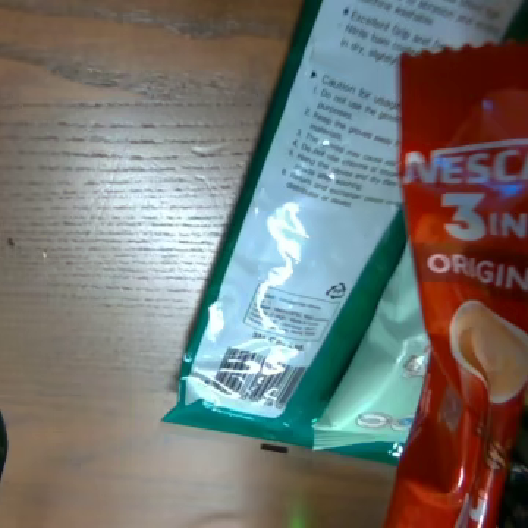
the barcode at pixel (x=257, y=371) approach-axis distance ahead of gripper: 0.105 m.
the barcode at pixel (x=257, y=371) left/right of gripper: Right.
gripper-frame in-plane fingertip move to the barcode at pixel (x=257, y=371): 0.012 m right, 0.065 m down.
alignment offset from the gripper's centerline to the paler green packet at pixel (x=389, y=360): 0.059 m right, 0.036 m down.
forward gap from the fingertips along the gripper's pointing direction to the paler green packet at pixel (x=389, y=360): 0.075 m.
